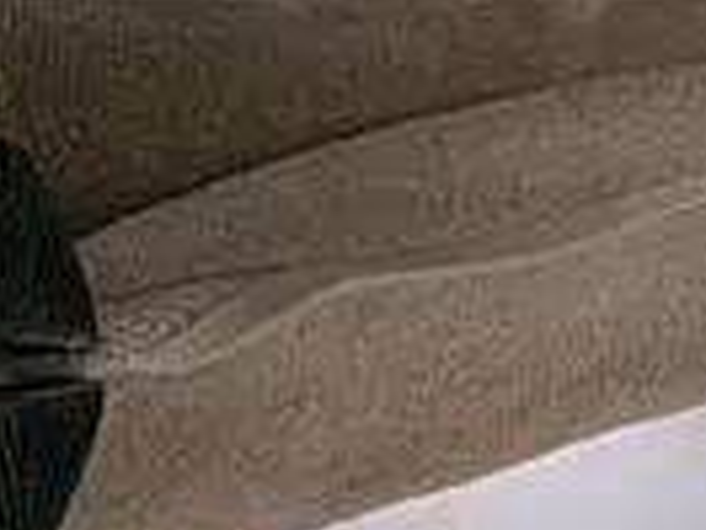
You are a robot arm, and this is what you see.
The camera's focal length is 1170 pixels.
> Please determine whether point column 639, row 232 is closer to the camera than point column 248, row 82. Return a boolean.
False
> Estimate depth: point column 409, row 109.
293 mm.
> How far into the scene is point column 366, row 318, counting from the camera?
302 mm.
> Estimate, in the real 3D scene, the distance from point column 676, row 200 to point column 366, row 318.
102 mm.
> Determine whether point column 564, row 206 is located at a distance greater than 130 mm from the camera. Return a boolean.
True
